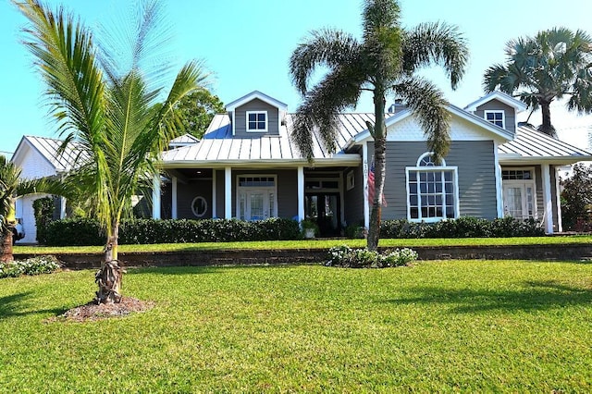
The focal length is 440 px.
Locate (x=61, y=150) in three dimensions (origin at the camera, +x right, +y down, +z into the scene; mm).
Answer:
(-3195, -636, 5941)

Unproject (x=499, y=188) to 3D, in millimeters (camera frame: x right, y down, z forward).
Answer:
(7505, -323, 16047)

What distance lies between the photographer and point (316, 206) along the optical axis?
20.5 m

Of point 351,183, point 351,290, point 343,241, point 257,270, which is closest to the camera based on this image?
point 351,290

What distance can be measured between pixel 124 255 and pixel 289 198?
8500mm

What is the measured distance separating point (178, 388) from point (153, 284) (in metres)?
5.11

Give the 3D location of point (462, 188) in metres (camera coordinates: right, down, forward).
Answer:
(6.12, -0.32, 15.99)

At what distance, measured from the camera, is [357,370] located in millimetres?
3768

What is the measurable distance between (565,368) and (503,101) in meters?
17.8

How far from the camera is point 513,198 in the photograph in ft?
62.3

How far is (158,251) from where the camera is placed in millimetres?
11688

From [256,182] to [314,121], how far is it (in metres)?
7.12

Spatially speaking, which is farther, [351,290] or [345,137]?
[345,137]

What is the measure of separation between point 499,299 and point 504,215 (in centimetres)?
1352

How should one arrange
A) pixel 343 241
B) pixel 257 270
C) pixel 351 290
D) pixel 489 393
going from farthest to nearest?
pixel 343 241 > pixel 257 270 > pixel 351 290 > pixel 489 393

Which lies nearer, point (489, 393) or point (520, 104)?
point (489, 393)

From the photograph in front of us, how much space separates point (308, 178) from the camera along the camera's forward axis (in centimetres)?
1991

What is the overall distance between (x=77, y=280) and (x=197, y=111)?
2926 cm

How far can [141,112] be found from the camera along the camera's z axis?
6.46 meters

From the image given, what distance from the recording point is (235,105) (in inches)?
735

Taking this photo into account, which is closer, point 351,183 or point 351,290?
point 351,290

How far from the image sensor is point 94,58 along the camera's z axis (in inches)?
229

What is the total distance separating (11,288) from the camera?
334 inches
